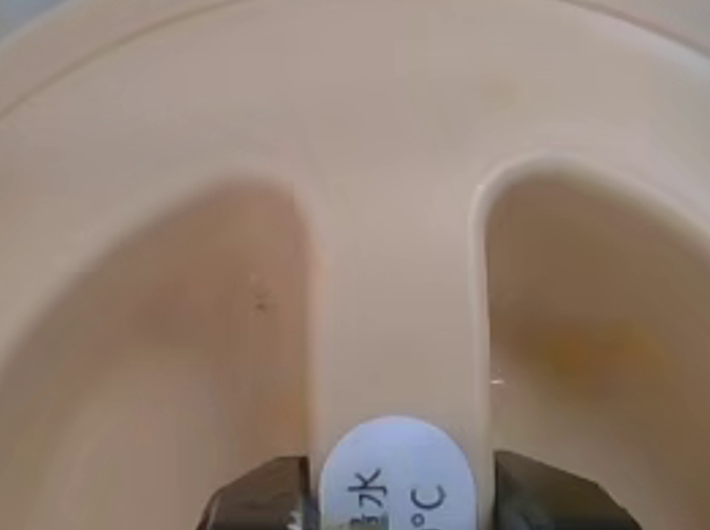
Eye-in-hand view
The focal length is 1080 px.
**Distance of the surface at (126, 444) from the lens? Reply in plain English.**
That's 11.4 cm.

**Give the 3D distance separating the surface at (238, 300) and the surface at (705, 39). Reply in plain English.**
I get 5.7 cm.

**The surface at (197, 406) is how far from the camera? Reply in plain English.**
About 11.7 cm from the camera.

**What's the camera's distance to the surface at (210, 275)? Reply in plain English.**
The surface at (210, 275) sits about 11.0 cm away.

**Work out how far the surface at (705, 39) is from the camera's viewpoint. Reply in plain English.**
It's roughly 11.9 cm from the lens.

